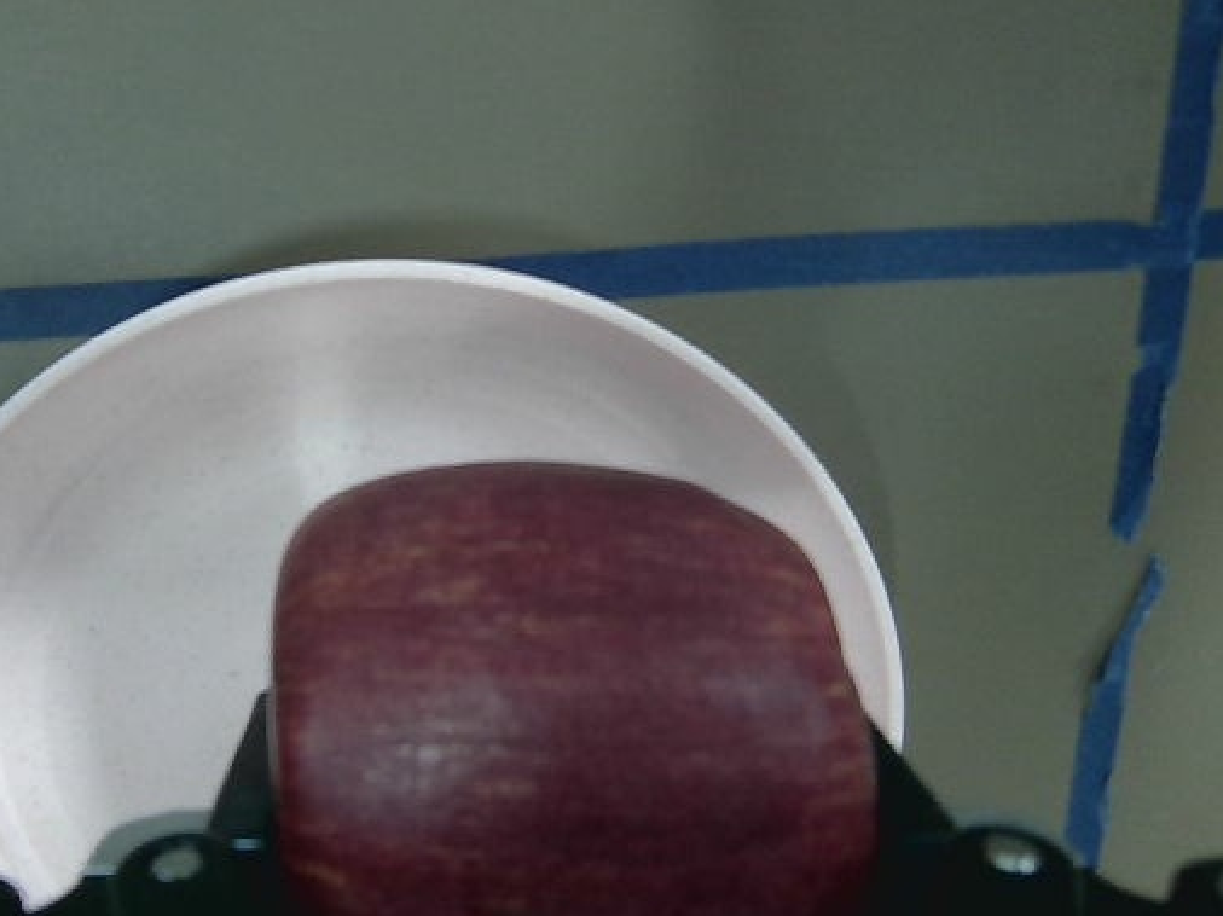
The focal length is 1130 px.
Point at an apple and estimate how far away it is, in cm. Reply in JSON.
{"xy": [576, 752], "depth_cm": 11.5}
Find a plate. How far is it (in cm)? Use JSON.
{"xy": [71, 627], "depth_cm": 22.2}
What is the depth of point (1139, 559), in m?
0.24
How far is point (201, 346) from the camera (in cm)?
19.4
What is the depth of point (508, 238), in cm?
21.2
